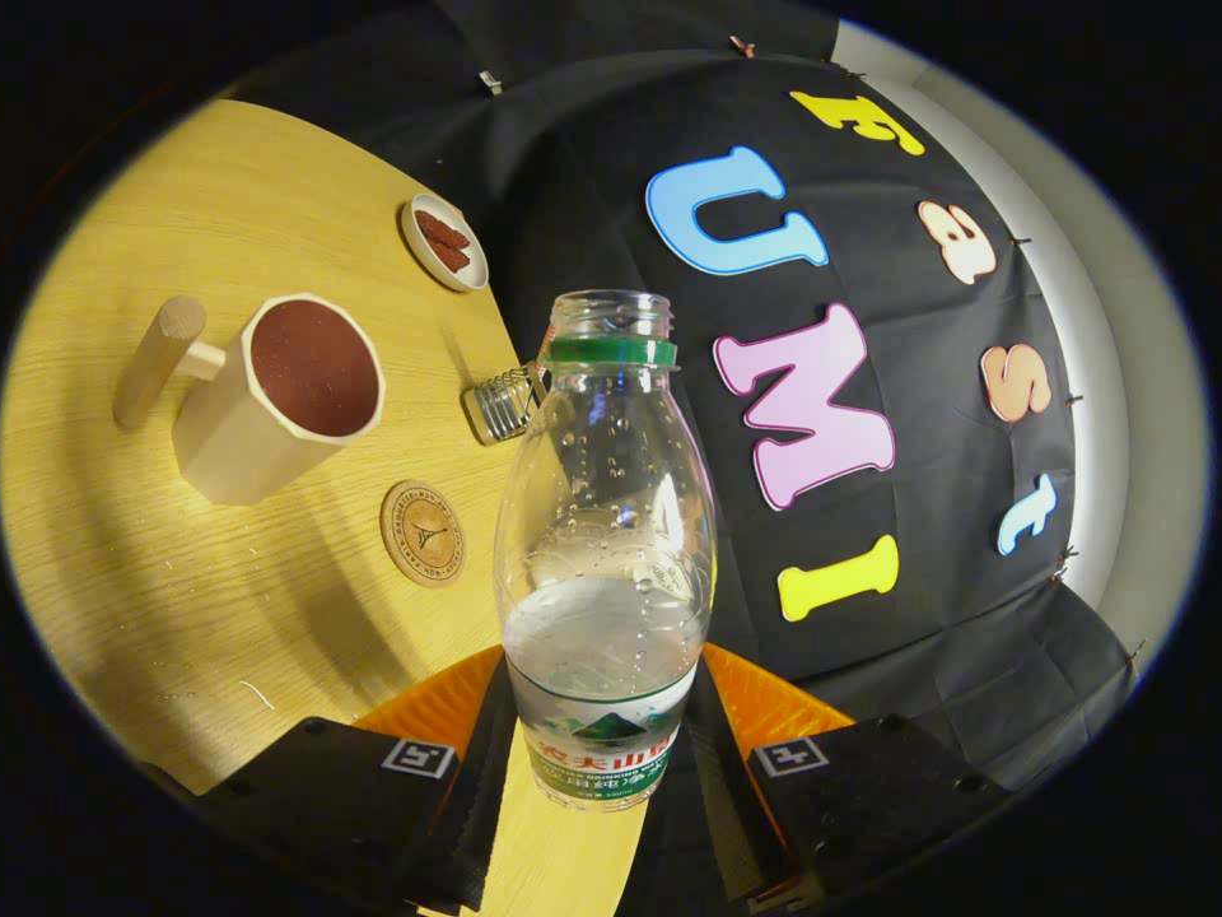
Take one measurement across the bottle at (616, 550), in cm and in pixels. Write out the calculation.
Real size ≈ 5.4 cm
Opposite edges: (495, 550), (714, 550)
Apparent size = 714 - 495 = 219 px
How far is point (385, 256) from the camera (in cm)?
43.5
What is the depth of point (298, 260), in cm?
27.5
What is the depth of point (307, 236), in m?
0.286
